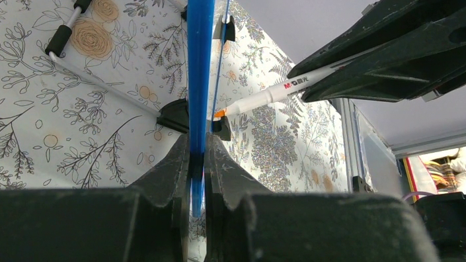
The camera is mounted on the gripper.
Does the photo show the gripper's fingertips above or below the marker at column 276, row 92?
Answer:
below
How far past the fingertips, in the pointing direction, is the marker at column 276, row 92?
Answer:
3.2 cm
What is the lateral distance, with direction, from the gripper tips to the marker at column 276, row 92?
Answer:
right: 4.4 cm
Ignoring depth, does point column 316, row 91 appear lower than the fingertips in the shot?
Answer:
no
